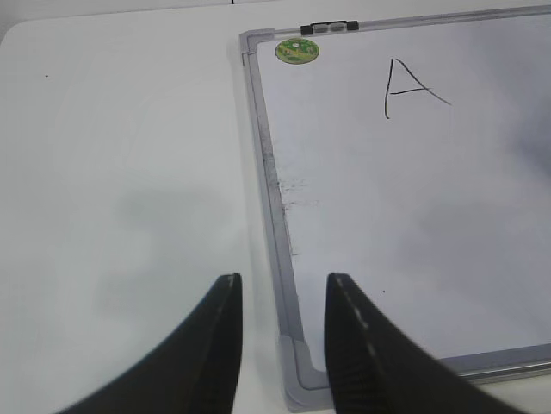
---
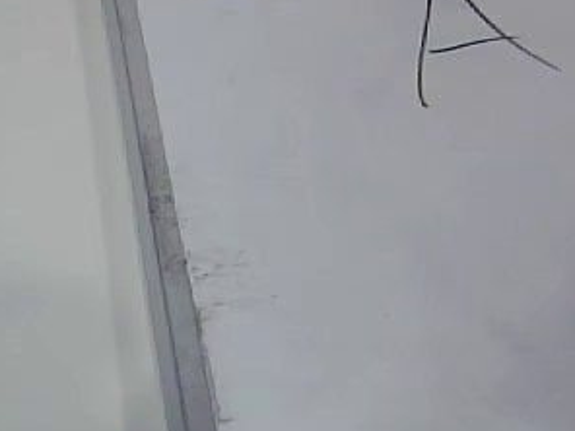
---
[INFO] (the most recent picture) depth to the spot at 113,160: 45.1 centimeters.
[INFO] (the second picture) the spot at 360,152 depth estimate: 44.2 centimeters.
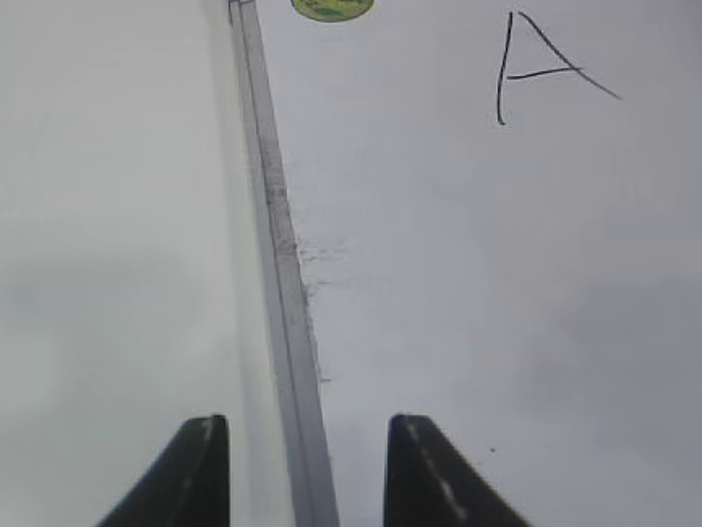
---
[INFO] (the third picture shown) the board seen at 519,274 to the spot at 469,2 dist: 22.9 centimeters.
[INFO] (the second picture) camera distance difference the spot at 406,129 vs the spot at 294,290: 6.5 centimeters.
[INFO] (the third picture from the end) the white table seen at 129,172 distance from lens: 42.3 centimeters.
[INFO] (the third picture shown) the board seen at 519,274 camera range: 38.8 centimeters.
